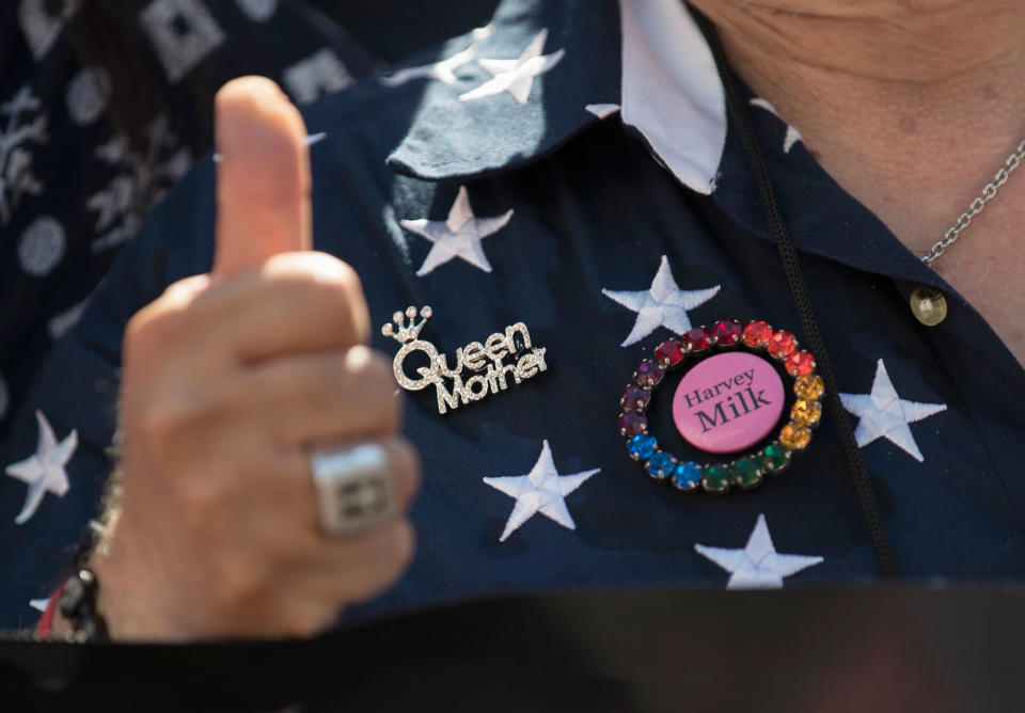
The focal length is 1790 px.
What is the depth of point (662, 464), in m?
0.556
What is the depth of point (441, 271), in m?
0.610
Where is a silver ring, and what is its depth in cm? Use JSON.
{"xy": [352, 488], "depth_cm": 40.4}
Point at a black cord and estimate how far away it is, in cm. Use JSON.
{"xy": [802, 306], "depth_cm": 57.4}
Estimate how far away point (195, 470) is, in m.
0.413
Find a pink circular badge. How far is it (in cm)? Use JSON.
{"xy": [728, 402], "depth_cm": 56.1}
